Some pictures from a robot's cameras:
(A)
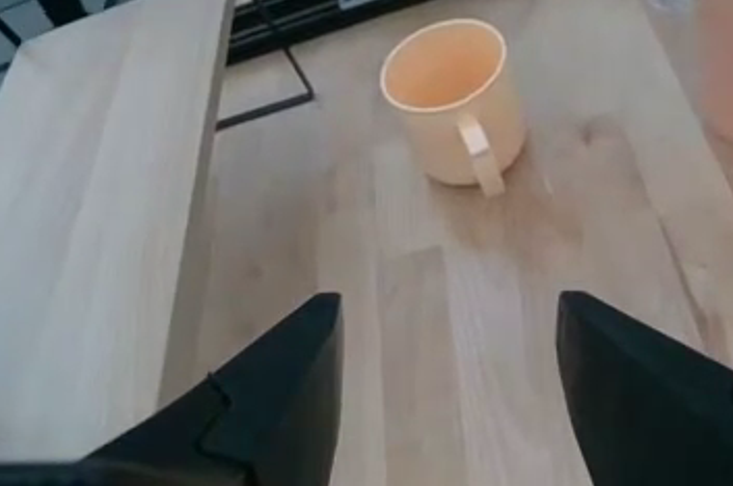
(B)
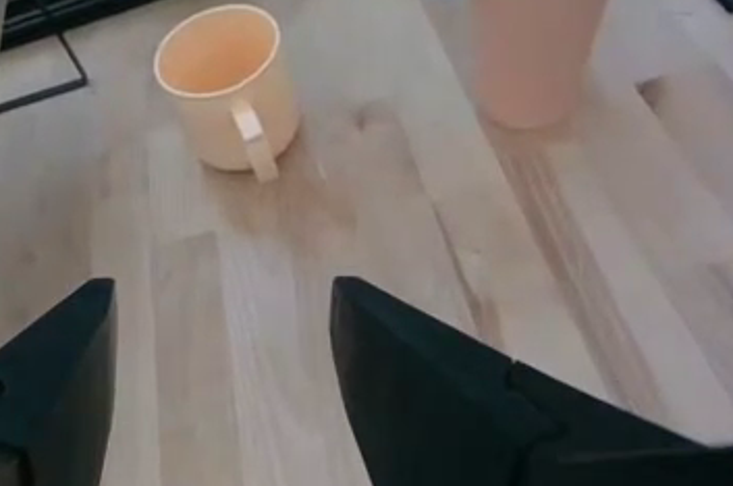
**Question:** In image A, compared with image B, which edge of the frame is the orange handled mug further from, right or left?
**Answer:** left

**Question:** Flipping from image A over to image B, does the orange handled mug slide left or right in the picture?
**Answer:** left

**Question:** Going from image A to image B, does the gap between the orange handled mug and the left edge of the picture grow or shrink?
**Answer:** shrink

